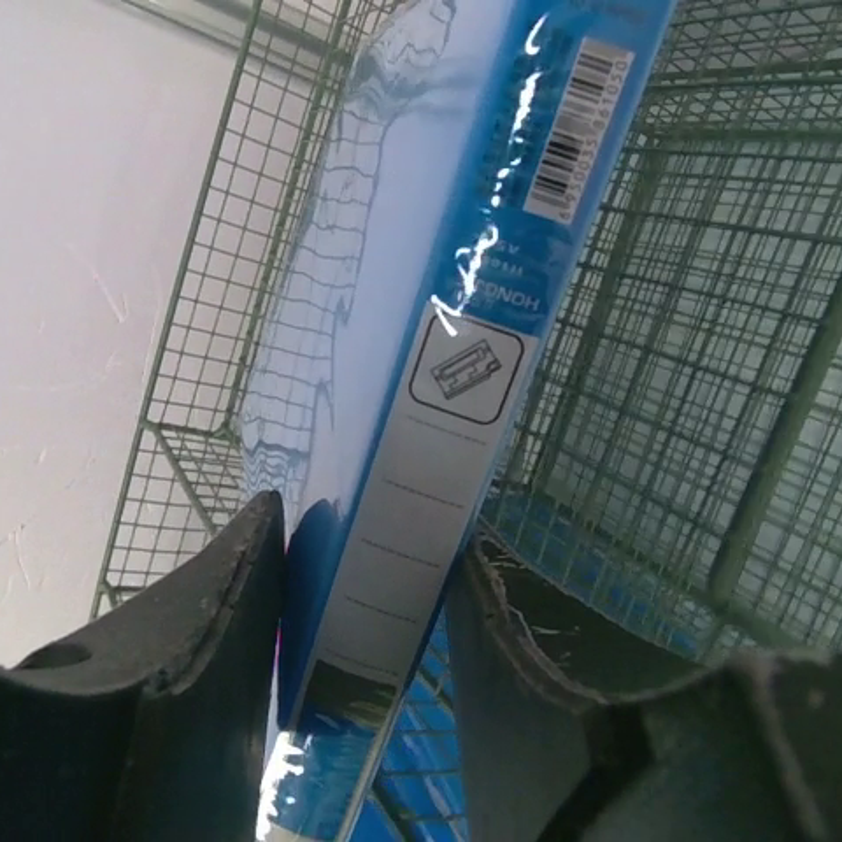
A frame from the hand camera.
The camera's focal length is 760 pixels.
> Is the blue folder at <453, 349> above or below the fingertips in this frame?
The blue folder at <453, 349> appears above the fingertips in the frame.
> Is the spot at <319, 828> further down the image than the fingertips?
Yes.
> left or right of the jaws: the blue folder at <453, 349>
Easy: right.
